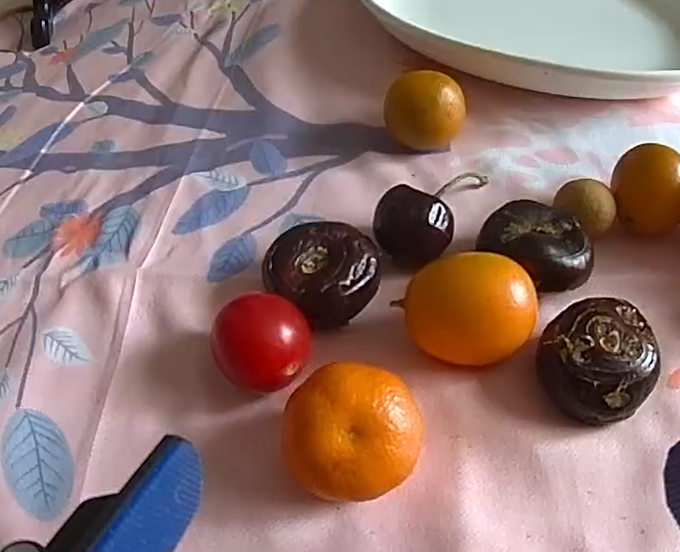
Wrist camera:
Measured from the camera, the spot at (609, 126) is 256 mm away.
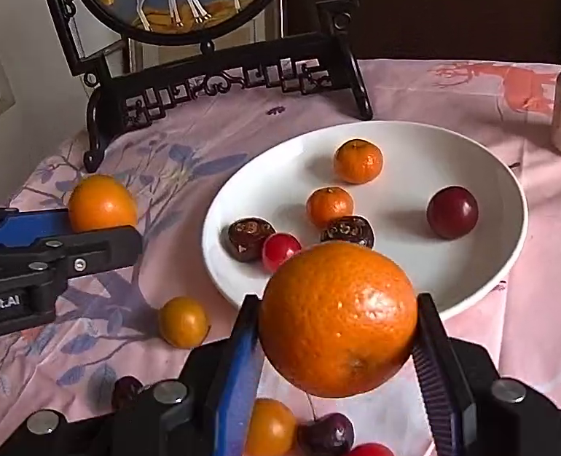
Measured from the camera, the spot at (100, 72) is 562 mm away.
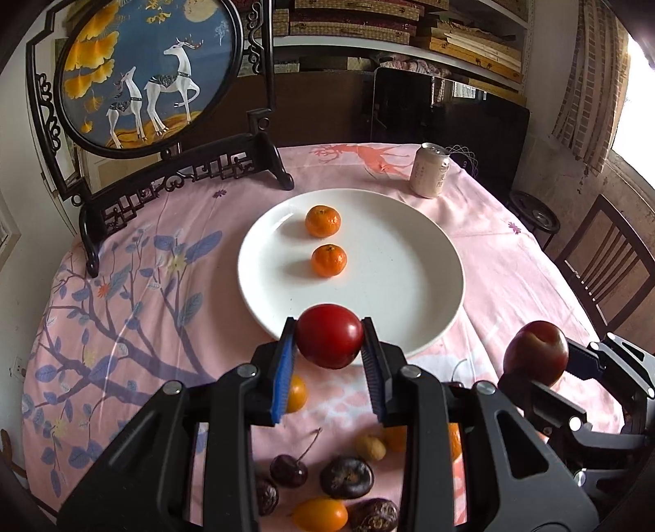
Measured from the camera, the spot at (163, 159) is 316 mm away.
